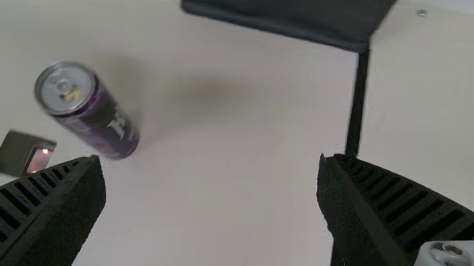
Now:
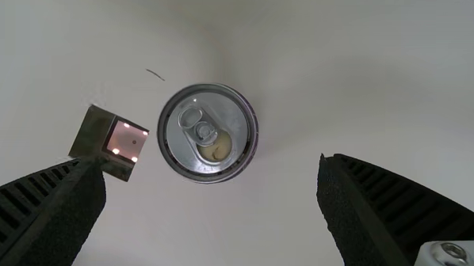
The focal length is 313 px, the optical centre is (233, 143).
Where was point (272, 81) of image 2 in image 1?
[147, 96]
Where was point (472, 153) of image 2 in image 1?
[294, 125]
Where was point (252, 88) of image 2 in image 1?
[133, 102]
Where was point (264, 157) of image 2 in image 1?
[145, 149]
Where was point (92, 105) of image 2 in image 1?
[11, 130]
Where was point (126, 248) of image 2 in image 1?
hidden
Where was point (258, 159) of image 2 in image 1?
[140, 150]
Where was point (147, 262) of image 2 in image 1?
hidden
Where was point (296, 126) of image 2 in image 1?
[167, 123]
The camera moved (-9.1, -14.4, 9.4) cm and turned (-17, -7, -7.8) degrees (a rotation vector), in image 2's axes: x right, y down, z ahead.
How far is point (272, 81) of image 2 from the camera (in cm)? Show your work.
In image 1: (147, 96)
Lens distortion: small
With the camera's turn undone = (147, 96) rotated by (17, 7, 7.8) degrees = (195, -14)
Shift in y = -14 − 81 = -95 px
Pixels from centre = -14 − 143 = -157 px
Depth = (focal length × move down − pixels from centre × move ahead) ÷ shift = (313 × (-14.4) − (-157) × 9.4) ÷ (-95) = (-4507.2 − (-1475.8)) ÷ (-95) = -3031.4 ÷ (-95) = 31.9 cm
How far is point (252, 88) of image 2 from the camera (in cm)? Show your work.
In image 1: (133, 102)
Lens distortion: small
With the camera's turn undone = (133, 102) rotated by (17, 7, 7.8) degrees = (180, -8)
Shift in y = -8 − 88 = -96 px
Pixels from centre = -8 − 143 = -151 px
Depth = (focal length × move down − pixels from centre × move ahead) ÷ shift = (313 × (-14.4) − (-151) × 9.4) ÷ (-96) = (-4507.2 − (-1419.4)) ÷ (-96) = -3087.8 ÷ (-96) = 32.2 cm
